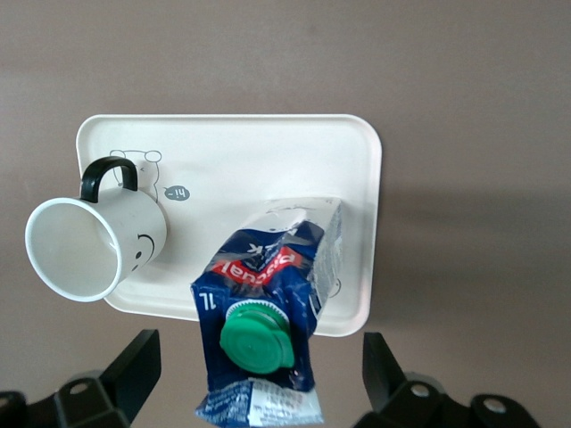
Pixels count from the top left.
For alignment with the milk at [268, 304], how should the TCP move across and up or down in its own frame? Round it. Right by 0 cm; up by 2 cm
